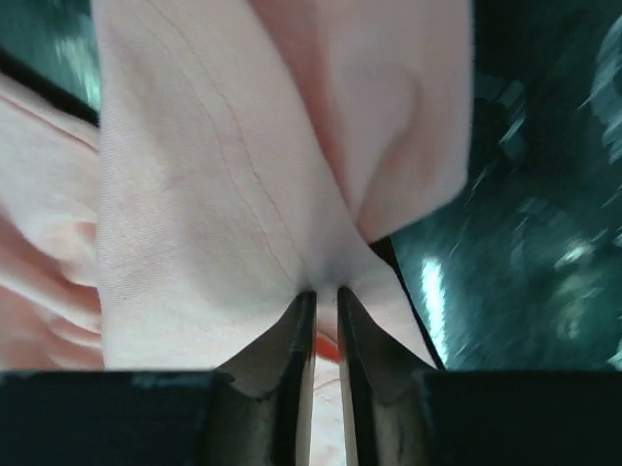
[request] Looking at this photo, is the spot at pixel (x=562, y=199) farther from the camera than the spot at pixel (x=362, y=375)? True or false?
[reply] true
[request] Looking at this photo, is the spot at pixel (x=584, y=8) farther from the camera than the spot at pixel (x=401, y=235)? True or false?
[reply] false
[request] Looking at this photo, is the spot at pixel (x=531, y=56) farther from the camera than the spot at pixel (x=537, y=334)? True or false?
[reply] false
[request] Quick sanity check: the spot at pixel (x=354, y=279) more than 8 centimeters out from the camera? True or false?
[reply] true
